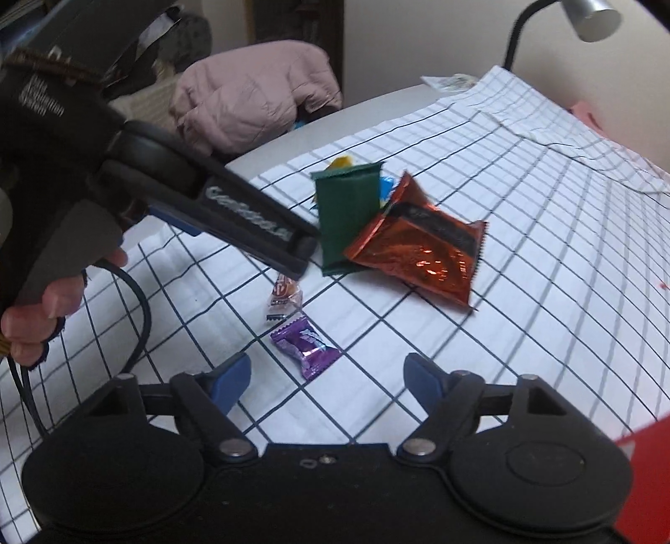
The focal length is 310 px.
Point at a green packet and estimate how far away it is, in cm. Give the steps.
Location: (345, 218)
Edge pixels: (318, 218), (378, 211)
Size in the image = sqrt((378 - 318)**2 + (218 - 211)**2) = 60 px
Physical size ~ 4.6 cm
Distance from the camera = focal length * physical size / size in the image = 310 * 4.6 / 60 = 23.8 cm
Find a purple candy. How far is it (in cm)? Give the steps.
Location: (303, 342)
Edge pixels: (285, 324), (325, 369)
Size in the image = sqrt((325 - 285)**2 + (369 - 324)**2) = 60 px
Physical size ~ 4.2 cm
Distance from the camera = focal length * physical size / size in the image = 310 * 4.2 / 60 = 21.7 cm
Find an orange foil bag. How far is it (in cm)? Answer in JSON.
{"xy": [418, 255], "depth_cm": 21.9}
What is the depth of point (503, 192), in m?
0.33
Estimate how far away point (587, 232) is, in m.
0.30
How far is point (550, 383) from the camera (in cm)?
19.0
